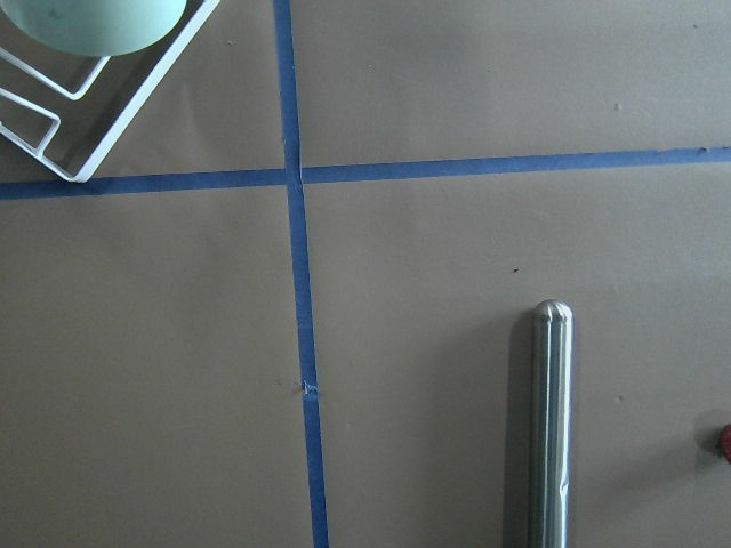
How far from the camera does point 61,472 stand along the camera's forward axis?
0.33 meters

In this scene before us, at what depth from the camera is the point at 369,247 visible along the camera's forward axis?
329mm

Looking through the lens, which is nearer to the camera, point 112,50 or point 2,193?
point 112,50

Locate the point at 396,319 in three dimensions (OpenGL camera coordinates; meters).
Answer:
(0.019, -0.027, -0.336)

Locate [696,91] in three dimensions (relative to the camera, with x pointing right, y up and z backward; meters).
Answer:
(0.211, 0.119, -0.338)

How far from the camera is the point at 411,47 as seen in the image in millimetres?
319

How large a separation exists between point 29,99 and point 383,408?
27.8cm

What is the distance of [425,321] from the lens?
0.34m

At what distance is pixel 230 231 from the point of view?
1.052 feet

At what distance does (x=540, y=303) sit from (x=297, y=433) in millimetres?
177

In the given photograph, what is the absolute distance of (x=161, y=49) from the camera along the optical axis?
30.5 cm

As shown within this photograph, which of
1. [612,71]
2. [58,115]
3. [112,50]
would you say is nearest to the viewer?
[112,50]

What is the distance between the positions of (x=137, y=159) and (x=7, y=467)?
204 mm

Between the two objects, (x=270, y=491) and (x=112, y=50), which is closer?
(x=112, y=50)

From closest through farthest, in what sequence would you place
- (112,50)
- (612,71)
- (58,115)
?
(112,50) < (58,115) < (612,71)

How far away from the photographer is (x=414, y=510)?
1.147 ft

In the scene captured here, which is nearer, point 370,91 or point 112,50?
point 112,50

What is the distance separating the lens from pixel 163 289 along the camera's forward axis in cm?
32.0

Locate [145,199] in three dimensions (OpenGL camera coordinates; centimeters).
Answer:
(-13.0, 4.6, -31.4)

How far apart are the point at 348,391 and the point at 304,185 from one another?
132mm

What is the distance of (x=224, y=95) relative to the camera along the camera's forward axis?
0.31 metres

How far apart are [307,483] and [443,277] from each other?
15.8 centimetres

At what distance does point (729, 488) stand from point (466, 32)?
0.36 metres
